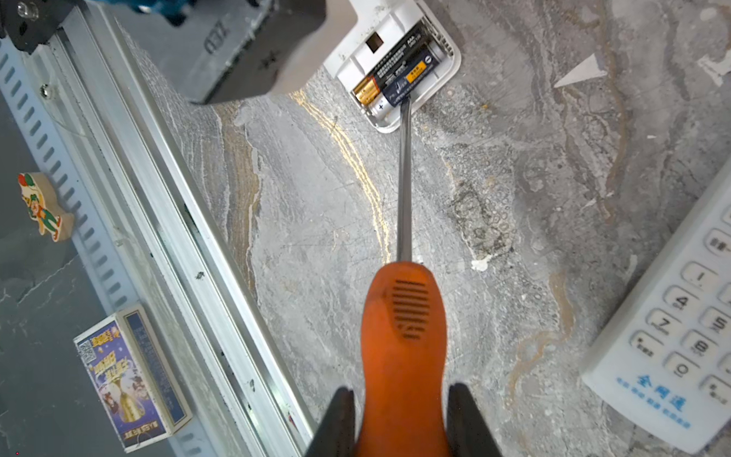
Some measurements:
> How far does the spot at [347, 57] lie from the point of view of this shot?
170 mm
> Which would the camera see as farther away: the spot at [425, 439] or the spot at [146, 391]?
The spot at [146, 391]
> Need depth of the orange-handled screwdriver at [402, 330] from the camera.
87 mm
